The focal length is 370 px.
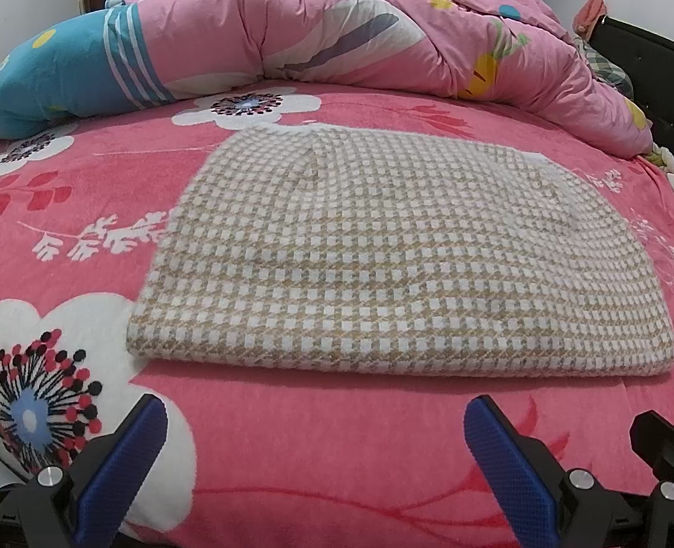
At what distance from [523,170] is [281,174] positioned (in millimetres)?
253

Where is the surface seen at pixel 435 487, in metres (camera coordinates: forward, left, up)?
(0.178, -0.057, -0.119)

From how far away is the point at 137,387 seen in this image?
0.202 m

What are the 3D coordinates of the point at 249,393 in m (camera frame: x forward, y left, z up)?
(0.210, 0.053, -0.072)

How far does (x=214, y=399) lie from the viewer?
20.5 cm

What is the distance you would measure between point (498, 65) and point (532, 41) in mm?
120

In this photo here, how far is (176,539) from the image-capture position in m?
0.163

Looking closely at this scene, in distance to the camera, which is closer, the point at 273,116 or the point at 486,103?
the point at 273,116

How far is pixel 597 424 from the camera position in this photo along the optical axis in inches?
7.97

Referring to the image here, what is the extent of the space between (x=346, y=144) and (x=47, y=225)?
1.110 feet

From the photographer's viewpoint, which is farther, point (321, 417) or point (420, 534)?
point (321, 417)

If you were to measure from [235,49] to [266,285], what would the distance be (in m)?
0.557

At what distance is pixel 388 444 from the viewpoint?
0.194 m

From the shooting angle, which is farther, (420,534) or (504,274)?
(504,274)

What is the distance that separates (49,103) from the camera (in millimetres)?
500

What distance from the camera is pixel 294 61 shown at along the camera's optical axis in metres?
0.645

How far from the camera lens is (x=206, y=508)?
0.167 meters
